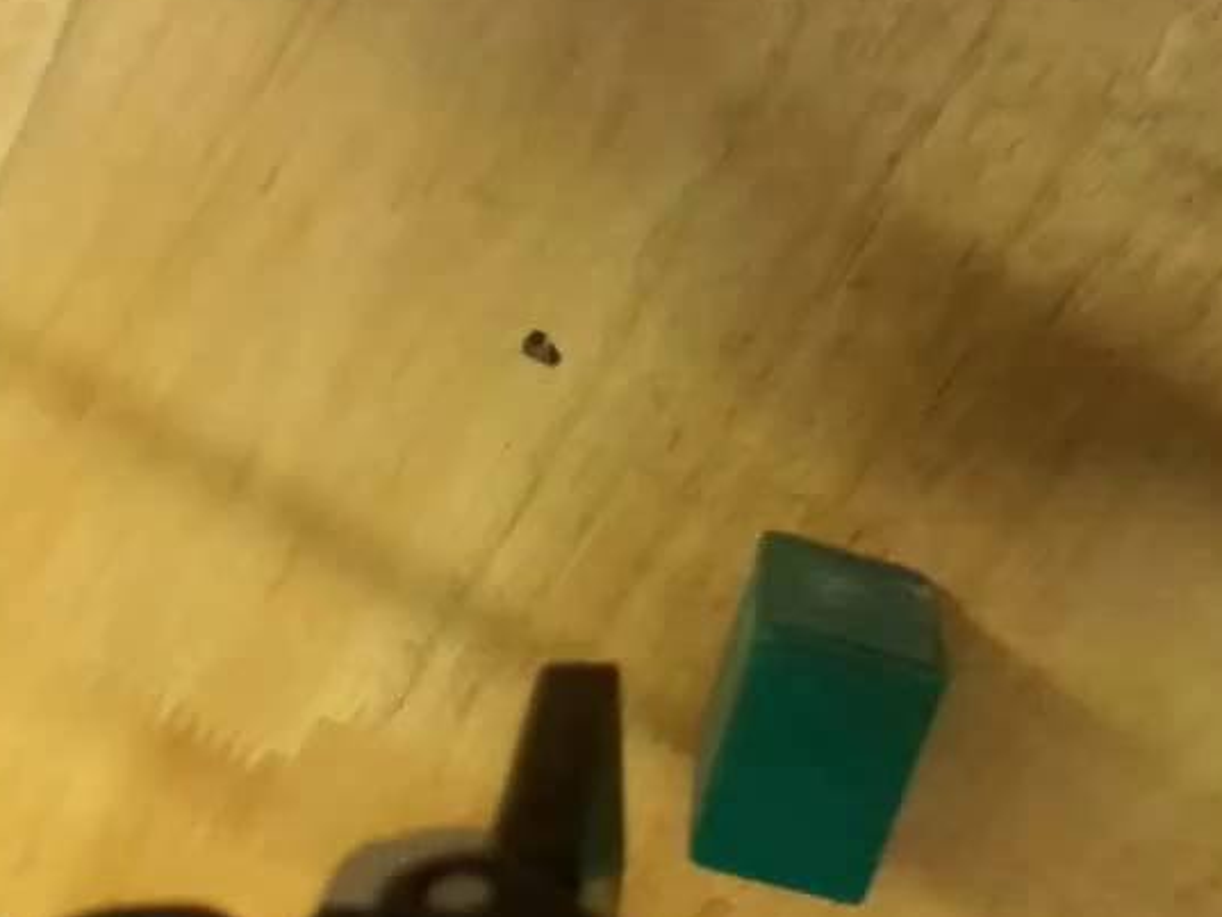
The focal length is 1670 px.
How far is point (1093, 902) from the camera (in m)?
0.28
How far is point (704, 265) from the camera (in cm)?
23.7
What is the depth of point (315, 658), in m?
0.26
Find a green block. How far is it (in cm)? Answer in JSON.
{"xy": [829, 688], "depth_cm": 22.1}
